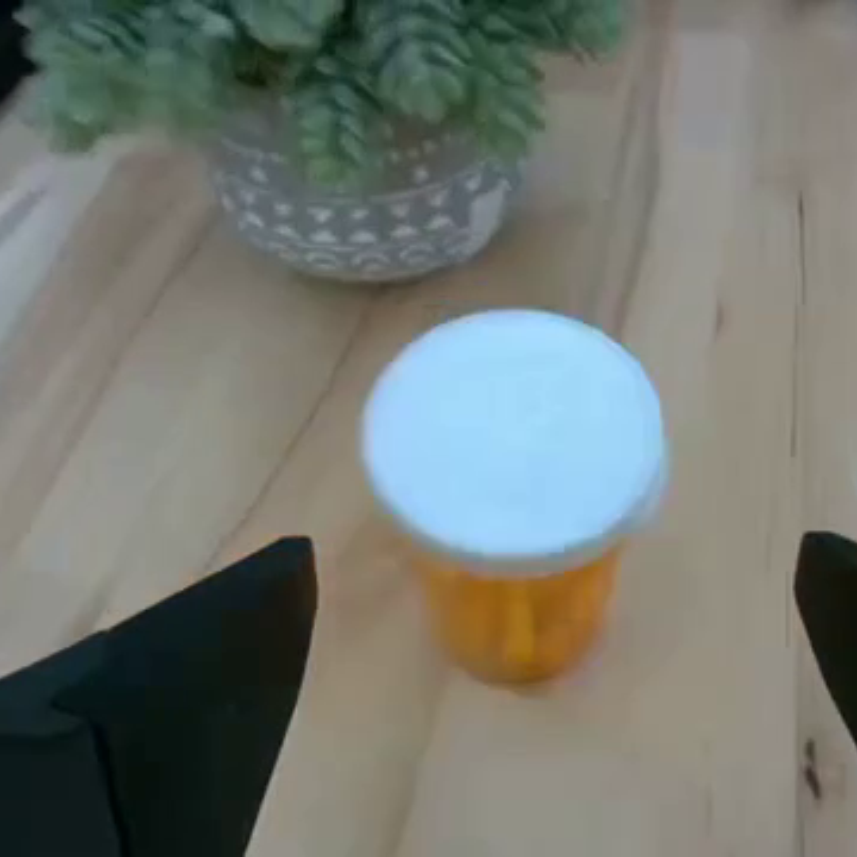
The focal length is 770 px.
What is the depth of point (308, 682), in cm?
16.1
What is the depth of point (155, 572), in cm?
17.6
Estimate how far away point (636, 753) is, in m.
0.15
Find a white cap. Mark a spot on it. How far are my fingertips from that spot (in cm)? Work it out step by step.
Where the fingertips would meet: at (565, 571), depth ≈ 11.0 cm
White cap: at (515, 486), depth ≈ 10.9 cm
Ahead = object depth − fingertip depth = 10.9 − 11.0 = -0.1 cm
Right of the fingertips ≈ -0.7 cm
Down from the fingertips ≈ -1.2 cm
Total distance = √(ahead² + right² + down²) = √((-0.1)² + (-0.7)² + (-1.2)²) = 1.4 cm
